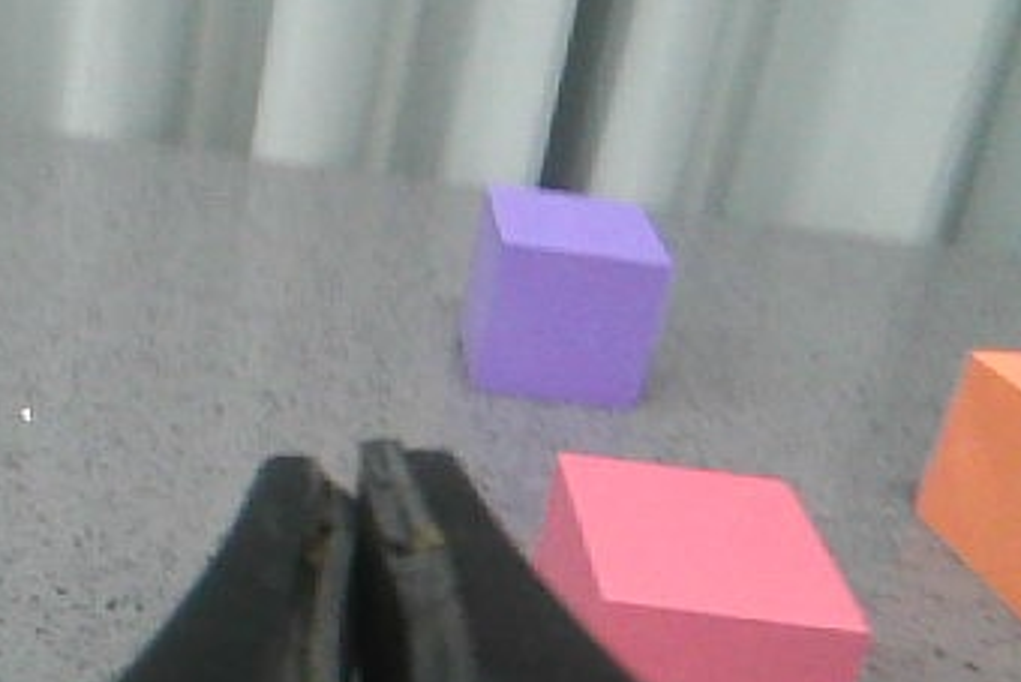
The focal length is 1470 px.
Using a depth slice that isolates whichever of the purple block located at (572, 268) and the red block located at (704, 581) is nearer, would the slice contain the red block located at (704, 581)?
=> Yes.
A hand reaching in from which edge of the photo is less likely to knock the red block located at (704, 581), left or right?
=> Left.
